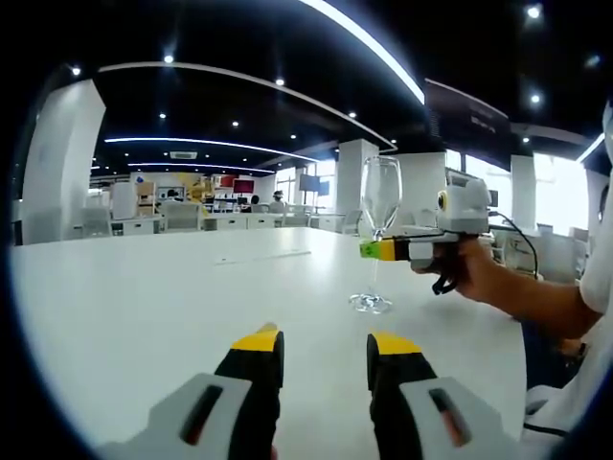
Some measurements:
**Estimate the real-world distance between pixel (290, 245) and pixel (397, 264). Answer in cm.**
approximately 37.8 cm

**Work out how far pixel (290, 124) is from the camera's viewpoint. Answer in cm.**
approximately 362.6 cm

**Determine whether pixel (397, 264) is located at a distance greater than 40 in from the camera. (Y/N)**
N

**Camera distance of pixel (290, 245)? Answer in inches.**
approximately 28.7 in

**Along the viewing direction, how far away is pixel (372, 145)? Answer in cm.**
approximately 410.2 cm

